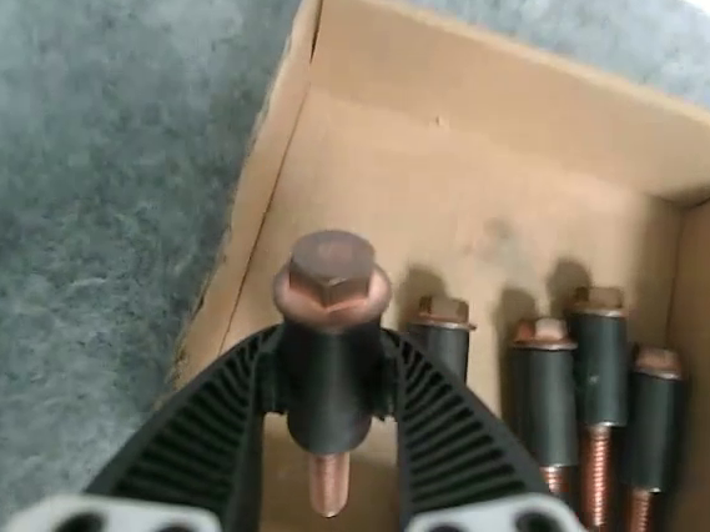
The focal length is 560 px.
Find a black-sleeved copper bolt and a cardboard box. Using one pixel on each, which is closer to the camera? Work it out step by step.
Black-sleeved copper bolt: pixel (658, 397), depth ≈ 18.1 cm
Cardboard box: pixel (508, 175), depth ≈ 21.0 cm
Depths: 18.1 < 21.0
Answer: black-sleeved copper bolt
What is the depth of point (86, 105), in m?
0.191
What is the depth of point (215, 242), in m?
0.187
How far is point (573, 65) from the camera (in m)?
0.162
